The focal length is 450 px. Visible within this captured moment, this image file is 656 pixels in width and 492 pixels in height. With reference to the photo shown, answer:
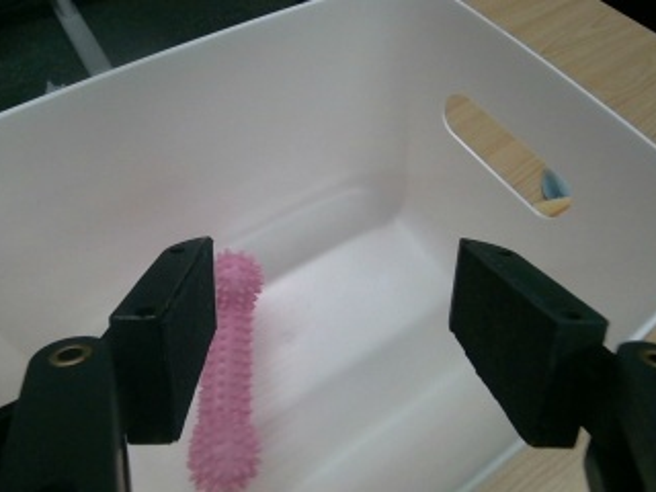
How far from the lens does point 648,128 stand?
1.307 ft

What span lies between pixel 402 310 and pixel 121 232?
0.175 m

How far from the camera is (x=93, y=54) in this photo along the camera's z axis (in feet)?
4.270

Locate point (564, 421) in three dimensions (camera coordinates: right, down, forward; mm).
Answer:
(36, 27, 71)

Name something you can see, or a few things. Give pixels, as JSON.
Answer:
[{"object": "pink spiky rubber stick toy", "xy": [222, 378]}]

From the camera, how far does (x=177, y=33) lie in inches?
56.63

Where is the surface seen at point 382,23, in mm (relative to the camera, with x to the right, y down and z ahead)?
(27, -111, 225)

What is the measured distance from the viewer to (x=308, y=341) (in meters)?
0.273

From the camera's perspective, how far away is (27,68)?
1.303 meters

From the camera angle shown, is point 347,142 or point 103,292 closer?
point 103,292

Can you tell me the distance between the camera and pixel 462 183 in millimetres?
262

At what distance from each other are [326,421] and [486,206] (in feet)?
0.492

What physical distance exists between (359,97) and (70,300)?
0.199 meters

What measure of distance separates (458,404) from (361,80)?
0.637 feet

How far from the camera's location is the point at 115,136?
186 millimetres

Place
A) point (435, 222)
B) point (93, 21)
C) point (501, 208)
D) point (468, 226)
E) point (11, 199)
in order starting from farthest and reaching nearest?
point (93, 21) > point (435, 222) > point (468, 226) > point (501, 208) > point (11, 199)

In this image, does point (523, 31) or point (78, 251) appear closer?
point (78, 251)

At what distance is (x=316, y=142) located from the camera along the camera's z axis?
0.276 m
